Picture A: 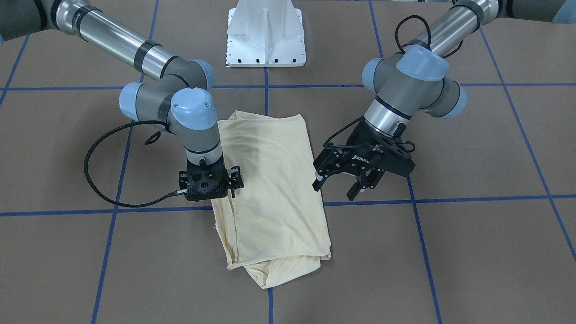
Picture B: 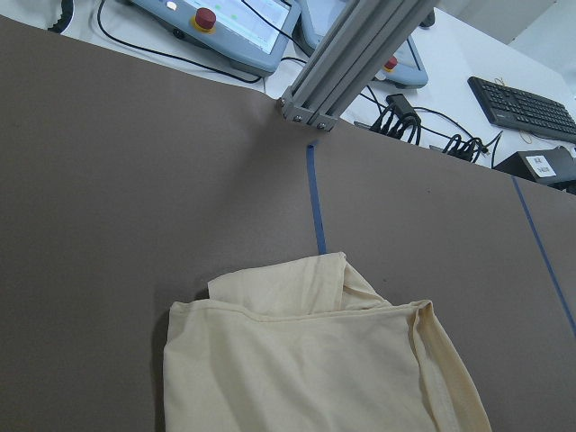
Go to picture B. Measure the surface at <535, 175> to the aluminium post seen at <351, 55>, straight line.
594 millimetres
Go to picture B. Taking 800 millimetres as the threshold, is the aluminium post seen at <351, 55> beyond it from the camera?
no
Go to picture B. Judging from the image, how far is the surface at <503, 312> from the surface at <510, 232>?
144 millimetres
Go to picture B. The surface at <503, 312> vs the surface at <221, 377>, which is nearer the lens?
the surface at <221, 377>
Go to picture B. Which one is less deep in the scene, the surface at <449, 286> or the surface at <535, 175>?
the surface at <449, 286>
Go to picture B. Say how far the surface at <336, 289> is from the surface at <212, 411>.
149 millimetres
